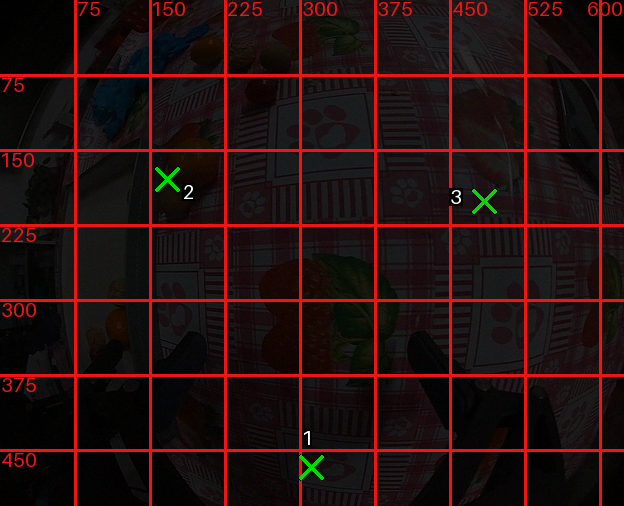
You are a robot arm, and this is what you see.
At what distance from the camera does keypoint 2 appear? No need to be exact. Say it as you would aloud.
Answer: Eighteen centimetres.
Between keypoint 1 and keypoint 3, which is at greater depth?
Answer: Keypoint 1.
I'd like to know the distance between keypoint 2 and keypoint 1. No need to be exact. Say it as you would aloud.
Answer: Twenty-seven centimetres.
